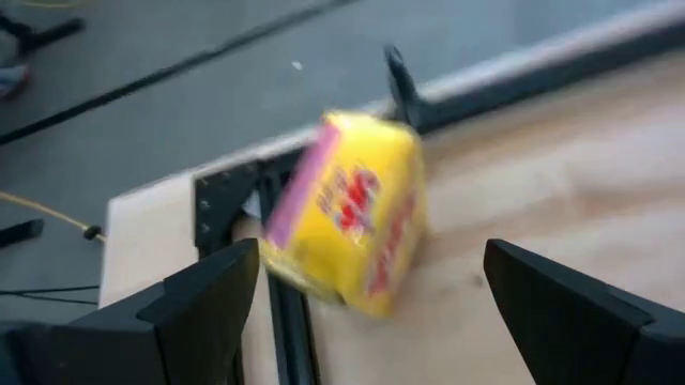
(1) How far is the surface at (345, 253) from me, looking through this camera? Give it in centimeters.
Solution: 12.8
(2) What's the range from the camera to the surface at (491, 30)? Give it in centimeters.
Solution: 130.1
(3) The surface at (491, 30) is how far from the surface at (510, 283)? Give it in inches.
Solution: 57.6
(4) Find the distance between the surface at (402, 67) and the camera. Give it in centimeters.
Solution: 25.6
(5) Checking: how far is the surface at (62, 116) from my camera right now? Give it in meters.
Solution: 1.884
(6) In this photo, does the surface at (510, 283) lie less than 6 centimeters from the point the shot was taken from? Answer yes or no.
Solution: no
